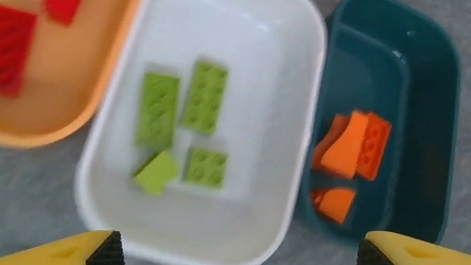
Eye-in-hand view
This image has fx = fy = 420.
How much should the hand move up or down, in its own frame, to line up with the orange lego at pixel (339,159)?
Down 15.2 centimetres
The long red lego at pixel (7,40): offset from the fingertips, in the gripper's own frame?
Left 17.3 centimetres, down 2.4 centimetres, forward 22.3 centimetres
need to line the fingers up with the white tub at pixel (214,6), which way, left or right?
Left
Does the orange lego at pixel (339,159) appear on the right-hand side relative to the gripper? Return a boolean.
True
